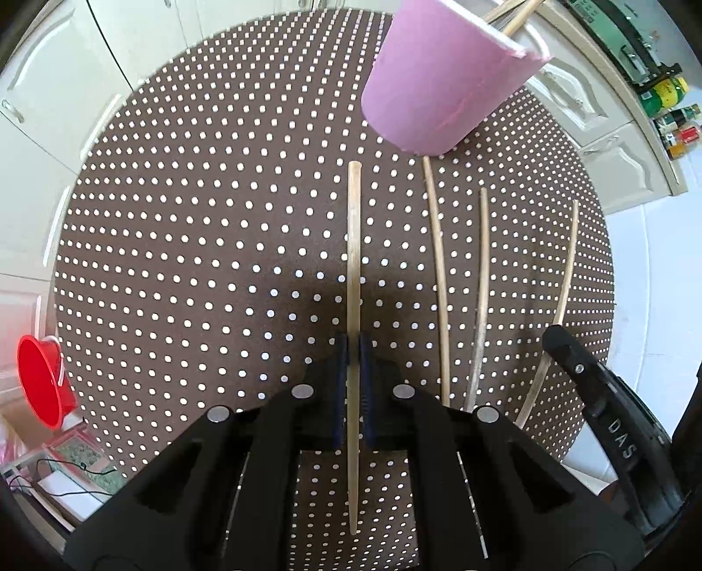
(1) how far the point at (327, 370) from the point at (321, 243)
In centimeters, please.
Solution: 6.6 cm
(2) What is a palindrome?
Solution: A palindrome is a word or phrase that reads the same forwards and backwards, such as "level".
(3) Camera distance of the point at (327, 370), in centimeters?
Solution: 9.1 cm
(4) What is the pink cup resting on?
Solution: The brown surface with white dots.
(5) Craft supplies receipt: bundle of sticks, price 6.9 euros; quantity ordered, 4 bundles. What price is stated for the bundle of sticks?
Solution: 6.9 euros.
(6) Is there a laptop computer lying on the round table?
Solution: No, there is not.
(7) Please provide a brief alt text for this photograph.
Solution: A robotic gripper is positioned around a thin wooden stick above a round, polka-dotted surface in a kitchen-like room.
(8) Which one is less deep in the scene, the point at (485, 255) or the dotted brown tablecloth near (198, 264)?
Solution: the dotted brown tablecloth near (198, 264)
